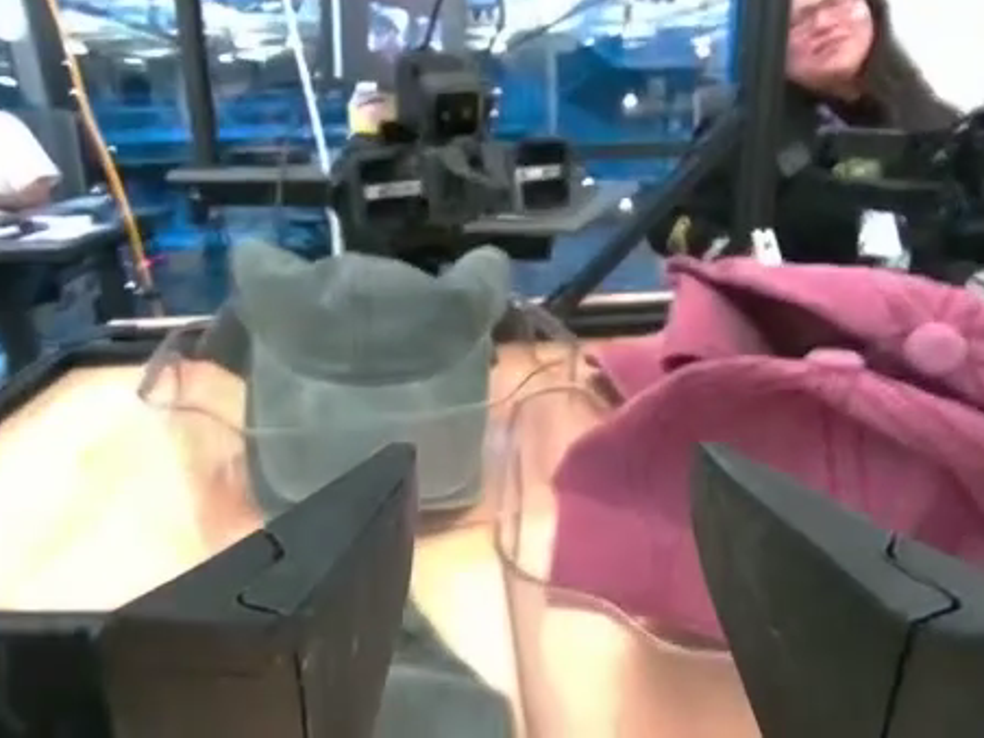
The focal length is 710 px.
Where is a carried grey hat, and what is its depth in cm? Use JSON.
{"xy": [371, 347], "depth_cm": 43.4}
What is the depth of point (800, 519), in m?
0.08
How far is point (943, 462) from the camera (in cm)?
22.7
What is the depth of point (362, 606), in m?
0.07
